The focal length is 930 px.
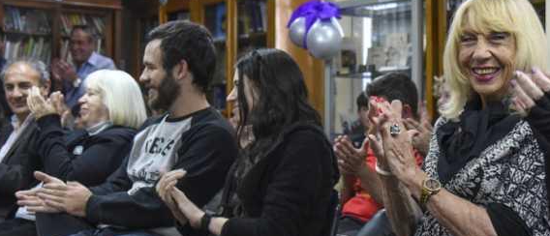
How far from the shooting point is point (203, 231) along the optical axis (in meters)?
2.80

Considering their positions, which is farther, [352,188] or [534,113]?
[352,188]

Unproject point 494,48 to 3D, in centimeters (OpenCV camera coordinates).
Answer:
(54, -17, 228)

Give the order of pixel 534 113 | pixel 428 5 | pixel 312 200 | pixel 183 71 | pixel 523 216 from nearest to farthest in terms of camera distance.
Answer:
pixel 534 113 → pixel 523 216 → pixel 312 200 → pixel 183 71 → pixel 428 5

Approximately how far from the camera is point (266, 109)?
106 inches

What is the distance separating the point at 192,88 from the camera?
3210 mm

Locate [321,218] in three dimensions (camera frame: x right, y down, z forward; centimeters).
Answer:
(13, 28, 259)

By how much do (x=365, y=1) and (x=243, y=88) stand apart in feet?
13.2

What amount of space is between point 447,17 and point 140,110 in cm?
292

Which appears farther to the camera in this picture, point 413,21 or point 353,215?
point 413,21

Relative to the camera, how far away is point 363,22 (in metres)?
7.05

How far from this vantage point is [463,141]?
2256 millimetres

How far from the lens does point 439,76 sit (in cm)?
589

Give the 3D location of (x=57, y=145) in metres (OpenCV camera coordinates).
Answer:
(-0.85, 0.11, 3.65)

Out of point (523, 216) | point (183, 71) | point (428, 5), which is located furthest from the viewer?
point (428, 5)

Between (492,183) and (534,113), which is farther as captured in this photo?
(492,183)

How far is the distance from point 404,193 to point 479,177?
30cm

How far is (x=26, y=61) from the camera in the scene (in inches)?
179

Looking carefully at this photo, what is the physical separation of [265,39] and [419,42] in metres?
1.72

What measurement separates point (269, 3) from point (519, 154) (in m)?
5.50

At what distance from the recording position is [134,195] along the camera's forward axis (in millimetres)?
2993

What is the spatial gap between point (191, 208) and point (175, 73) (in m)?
0.68

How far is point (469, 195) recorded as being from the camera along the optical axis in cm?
215
